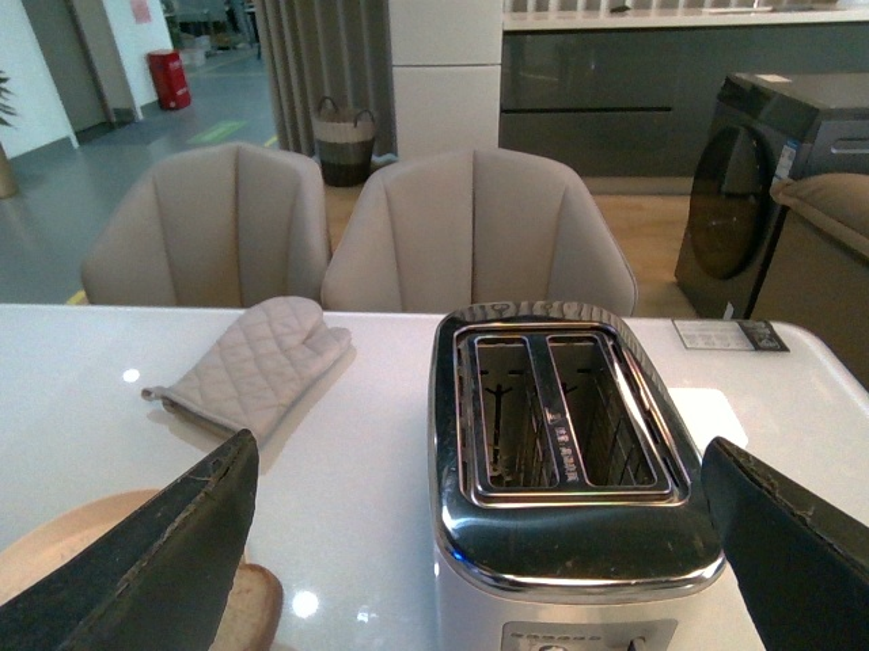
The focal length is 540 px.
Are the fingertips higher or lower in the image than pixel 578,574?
Higher.
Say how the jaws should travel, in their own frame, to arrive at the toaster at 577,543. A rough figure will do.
6 cm to the right, 15 cm down, 10 cm forward.
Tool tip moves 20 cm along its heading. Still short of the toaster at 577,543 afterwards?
No.
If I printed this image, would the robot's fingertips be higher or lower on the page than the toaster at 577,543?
Higher.
